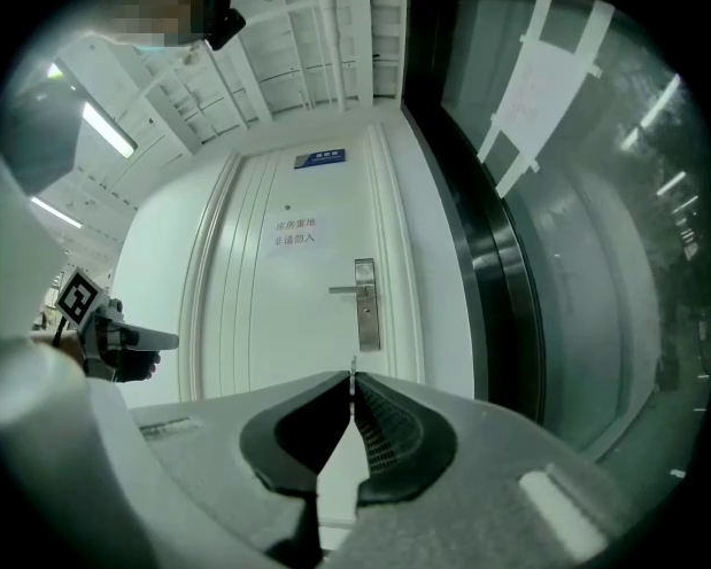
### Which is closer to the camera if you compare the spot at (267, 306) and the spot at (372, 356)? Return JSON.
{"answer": "spot at (372, 356)"}

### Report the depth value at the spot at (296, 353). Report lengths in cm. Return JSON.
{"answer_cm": 57.1}

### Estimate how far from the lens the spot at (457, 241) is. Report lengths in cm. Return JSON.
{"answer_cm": 55.8}

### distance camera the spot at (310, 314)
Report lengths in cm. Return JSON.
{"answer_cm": 60.3}

